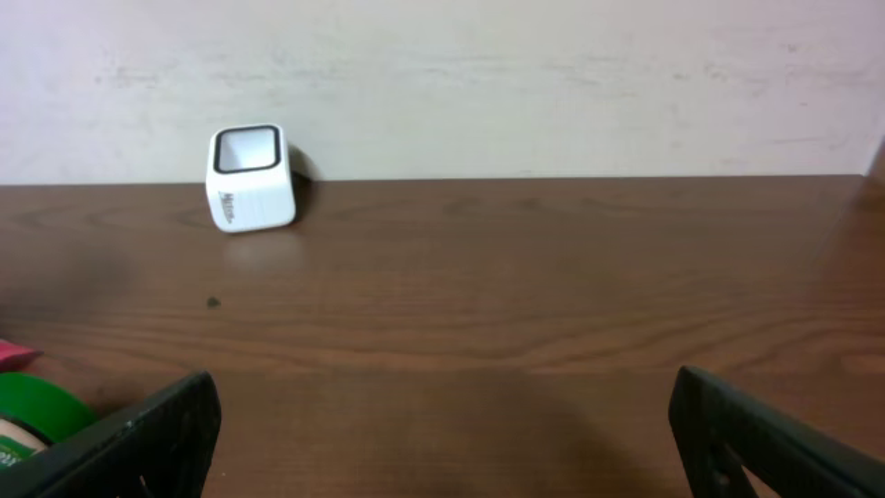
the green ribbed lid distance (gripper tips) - 9.9 inches
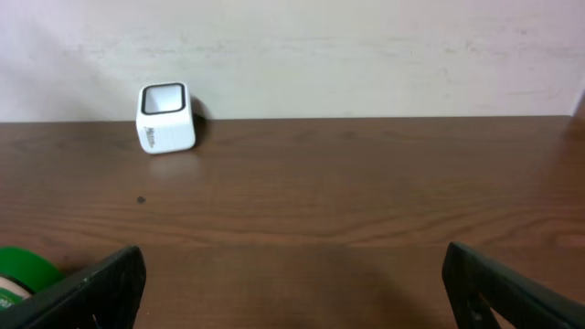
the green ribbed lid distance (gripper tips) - 9.9 inches
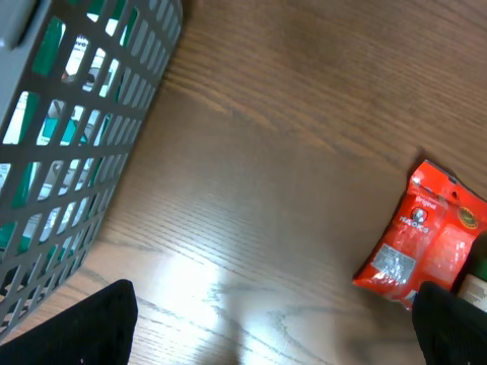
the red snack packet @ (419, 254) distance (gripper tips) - 13.1 inches
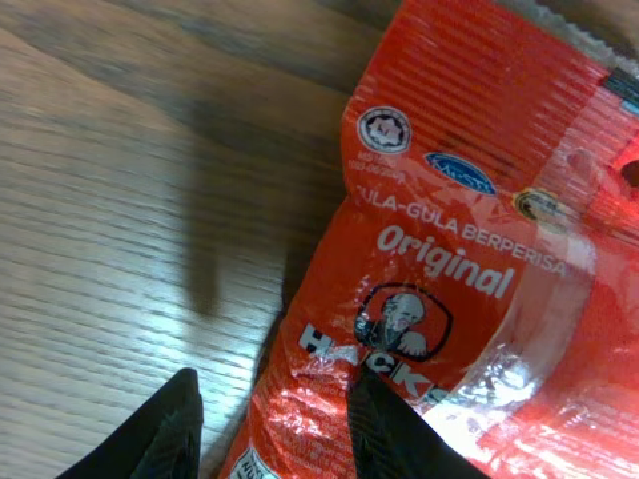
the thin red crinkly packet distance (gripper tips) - 2.1 inches
